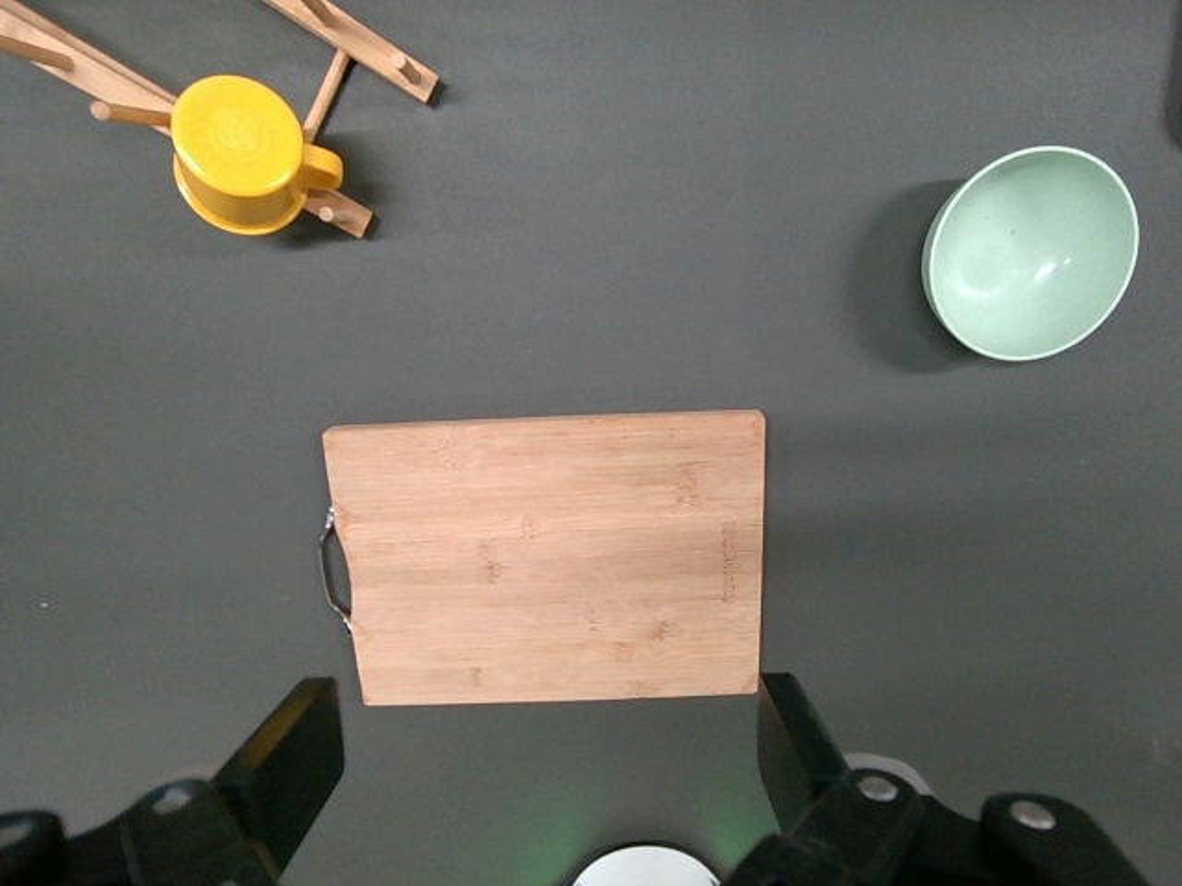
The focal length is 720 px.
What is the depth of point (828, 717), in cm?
61.2
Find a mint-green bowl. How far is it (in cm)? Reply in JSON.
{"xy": [1031, 244], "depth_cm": 49.9}
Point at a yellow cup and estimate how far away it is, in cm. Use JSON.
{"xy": [244, 165], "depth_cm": 39.6}
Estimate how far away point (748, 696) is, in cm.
60.5
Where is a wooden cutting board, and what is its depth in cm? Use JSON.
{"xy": [536, 558], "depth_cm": 56.2}
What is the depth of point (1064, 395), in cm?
53.9
